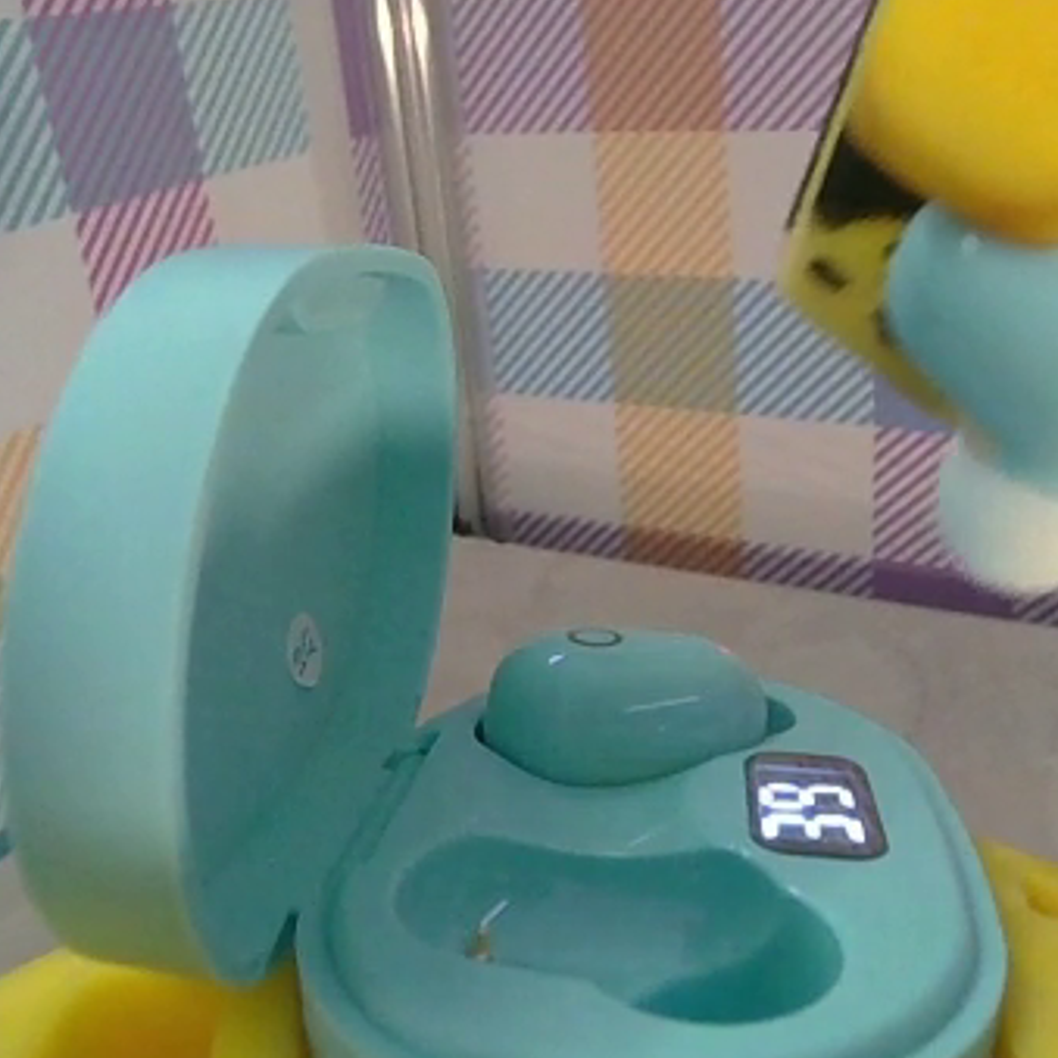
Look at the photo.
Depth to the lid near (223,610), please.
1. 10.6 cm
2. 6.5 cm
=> 2
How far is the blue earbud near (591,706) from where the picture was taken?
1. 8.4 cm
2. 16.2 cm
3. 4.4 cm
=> 1
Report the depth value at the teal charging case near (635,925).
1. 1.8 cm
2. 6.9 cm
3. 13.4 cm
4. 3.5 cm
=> 2
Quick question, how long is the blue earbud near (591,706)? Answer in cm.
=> 2.0 cm.
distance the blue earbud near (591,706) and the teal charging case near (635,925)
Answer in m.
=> 0.018 m.
